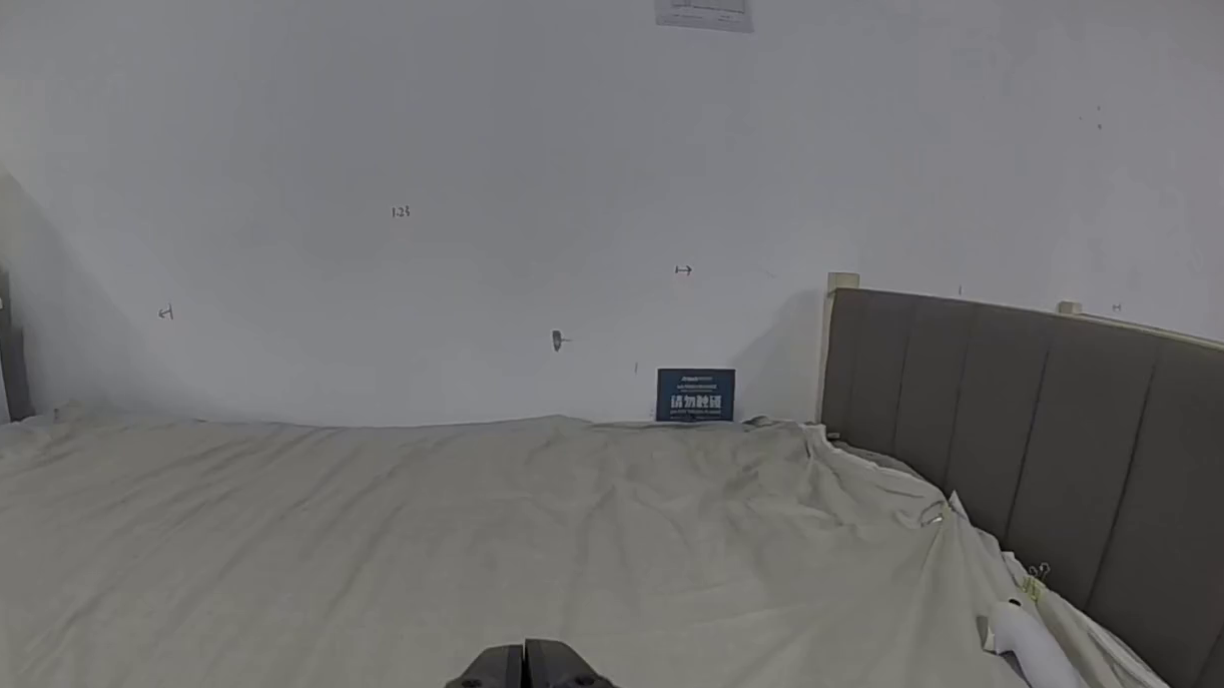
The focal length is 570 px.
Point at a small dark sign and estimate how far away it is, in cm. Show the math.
Pixel: (684, 393)
Opposite edges: (657, 395), (734, 396)
Size in pixels = √((734 − 657)² + (396 − 395)²) = 77 px
Real size ≈ 17.6 cm
Depth = focal length × real size ÷ size in pixels = 570 × 17.6 ÷ 77 = 130.3 cm
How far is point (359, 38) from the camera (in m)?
1.075
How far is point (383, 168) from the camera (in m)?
1.145
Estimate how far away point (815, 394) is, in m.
1.213
